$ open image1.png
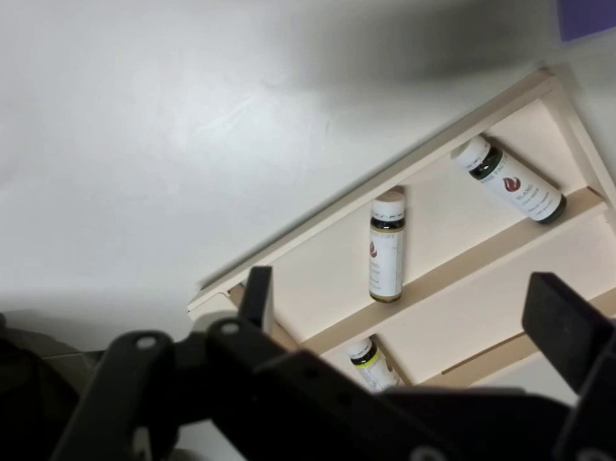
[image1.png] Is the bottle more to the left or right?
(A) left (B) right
B
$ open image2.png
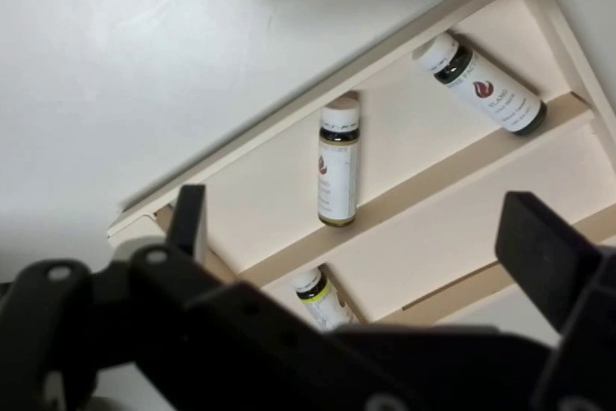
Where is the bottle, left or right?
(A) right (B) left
A
